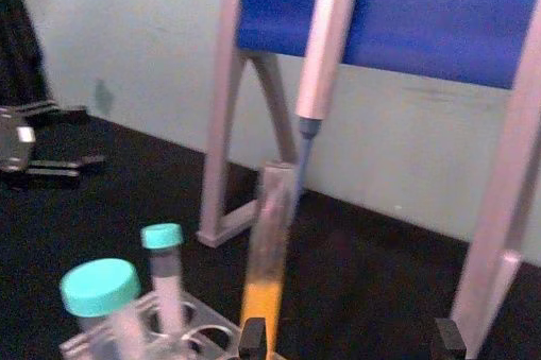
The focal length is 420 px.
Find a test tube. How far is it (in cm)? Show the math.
Location: (162, 238)
Edge pixels: (161, 224), (164, 333)
Size in pixels = sqrt((164 - 161)^2 + (333 - 224)^2) = 109 px
Physical size: about 7.1 cm
Depth = focal length * physical size / size in pixels = 420 * 7.1 / 109 = 27.4 cm
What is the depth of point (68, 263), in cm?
41.9
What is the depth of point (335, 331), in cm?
35.4
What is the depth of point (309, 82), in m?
0.322
